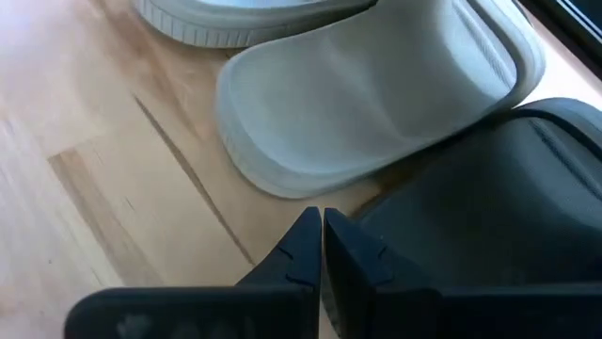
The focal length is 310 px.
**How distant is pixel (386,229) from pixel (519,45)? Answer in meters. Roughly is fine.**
0.13 meters

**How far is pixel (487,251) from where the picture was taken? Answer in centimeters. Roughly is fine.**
14 centimeters

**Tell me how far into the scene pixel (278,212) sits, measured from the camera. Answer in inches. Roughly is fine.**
6 inches

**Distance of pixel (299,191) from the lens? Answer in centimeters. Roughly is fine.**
14 centimeters

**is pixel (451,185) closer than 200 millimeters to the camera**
yep

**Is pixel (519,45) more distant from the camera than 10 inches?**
nope

